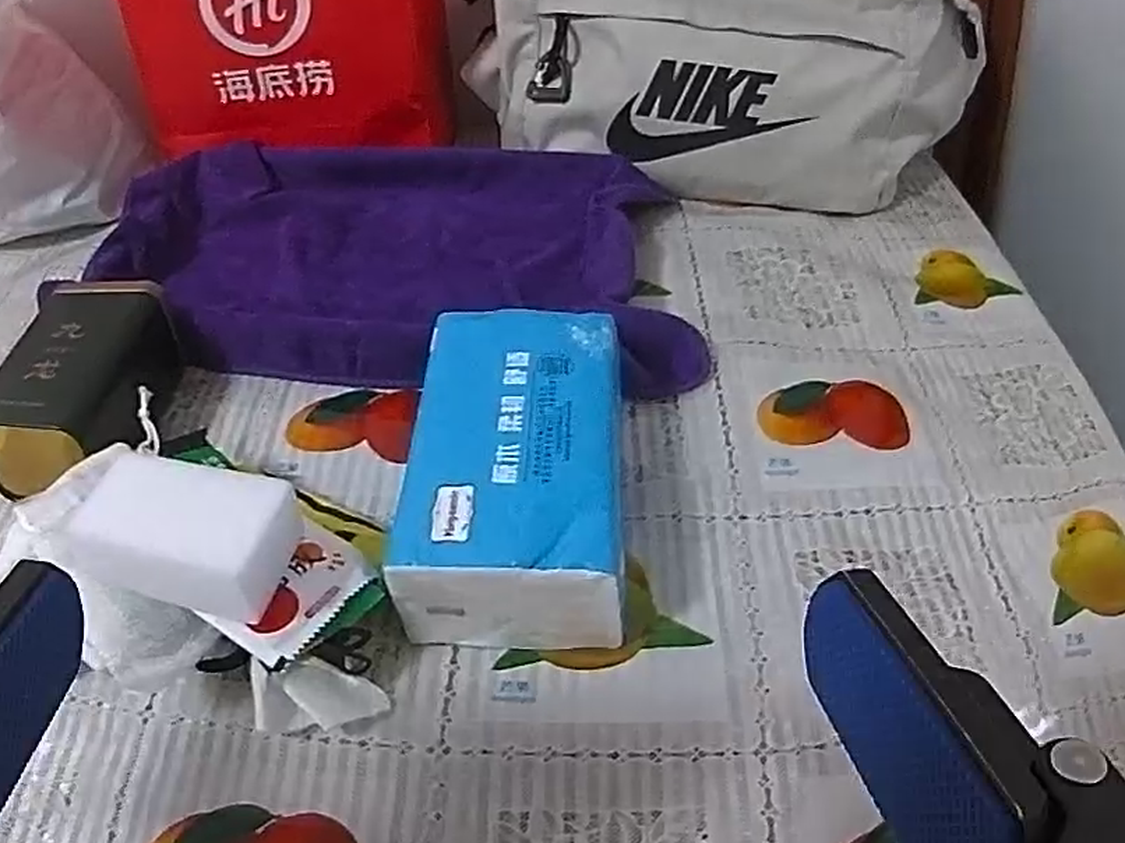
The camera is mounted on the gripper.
Quick check: width of the blue tissue pack? No need to be exact.
My estimate is 86 mm.
Work out how far the purple cloth at (x=320, y=267) is from the blue tissue pack at (x=505, y=545). No need to be exact.
Around 302 mm, point to point.
So how far away from us is the purple cloth at (x=320, y=267) in this picture? No need to be exact.
It's 566 mm away.
